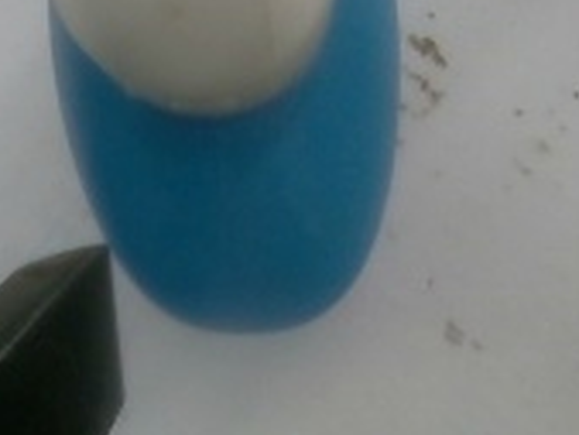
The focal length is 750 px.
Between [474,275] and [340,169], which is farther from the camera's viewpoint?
[474,275]

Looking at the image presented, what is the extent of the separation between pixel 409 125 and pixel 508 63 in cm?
4.2

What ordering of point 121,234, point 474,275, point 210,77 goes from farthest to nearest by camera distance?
point 474,275 > point 121,234 > point 210,77

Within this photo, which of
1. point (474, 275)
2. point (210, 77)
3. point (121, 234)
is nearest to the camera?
point (210, 77)

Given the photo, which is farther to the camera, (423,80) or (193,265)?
(423,80)

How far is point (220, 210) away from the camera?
0.11m

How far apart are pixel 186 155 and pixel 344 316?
6.96 inches

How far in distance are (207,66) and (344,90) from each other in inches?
1.07

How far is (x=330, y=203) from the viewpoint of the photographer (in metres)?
0.11

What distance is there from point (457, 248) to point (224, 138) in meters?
0.18

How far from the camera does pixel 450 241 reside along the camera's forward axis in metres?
0.27

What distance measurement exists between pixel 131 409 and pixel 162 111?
198 millimetres

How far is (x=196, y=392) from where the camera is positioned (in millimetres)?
272

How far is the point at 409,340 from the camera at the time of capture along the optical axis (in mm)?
269

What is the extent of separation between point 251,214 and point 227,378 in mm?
174

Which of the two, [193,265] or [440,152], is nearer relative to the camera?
[193,265]

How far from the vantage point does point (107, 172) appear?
11.0 centimetres

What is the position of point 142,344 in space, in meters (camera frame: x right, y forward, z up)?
(-0.054, 0.272, -0.047)

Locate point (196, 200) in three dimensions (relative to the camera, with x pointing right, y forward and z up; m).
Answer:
(-0.013, 0.107, 0.002)

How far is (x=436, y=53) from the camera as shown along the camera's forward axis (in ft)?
0.89

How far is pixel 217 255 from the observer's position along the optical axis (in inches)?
4.42

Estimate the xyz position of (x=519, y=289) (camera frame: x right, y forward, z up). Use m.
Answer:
(0.084, 0.268, -0.026)

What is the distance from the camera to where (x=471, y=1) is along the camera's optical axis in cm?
27.0
